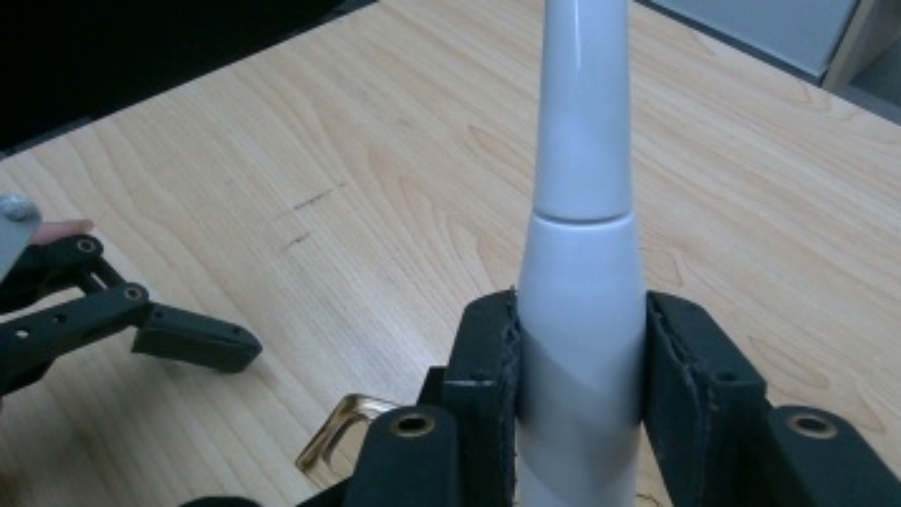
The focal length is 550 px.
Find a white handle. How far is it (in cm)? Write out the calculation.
Pixel: (581, 253)
Endpoints: (518, 302), (644, 302)
Size in the image = 644 - 518 = 126 px
Physical size ~ 2.1 cm
Distance from the camera = focal length * physical size / size in the image = 550 * 2.1 / 126 = 9.2 cm
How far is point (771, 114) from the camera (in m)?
0.325
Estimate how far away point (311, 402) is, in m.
0.219
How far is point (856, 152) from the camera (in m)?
0.306
